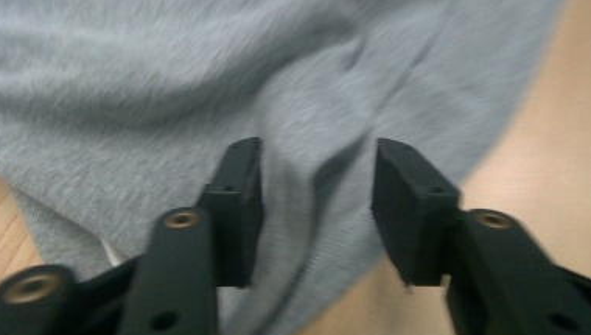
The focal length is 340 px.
In camera coordinates, the grey fabric at (318, 178) has a depth of 12 cm.
The distance from the camera to the spot at pixel (426, 111) comes out to 14 cm.
The spot at pixel (406, 225) is at a depth of 8 cm.
The vector from the spot at pixel (426, 111) to the grey fabric at (318, 178) has a length of 6 cm.
Relative to the camera, the spot at pixel (523, 217) sits at a depth of 13 cm.
From the lens, the spot at pixel (333, 165) is about 12 cm away.
Ranking the spot at pixel (403, 36) and the spot at pixel (202, 136) by depth, the farther comes out as the spot at pixel (403, 36).
In this image, the depth of the spot at pixel (252, 30) is roughly 14 cm.
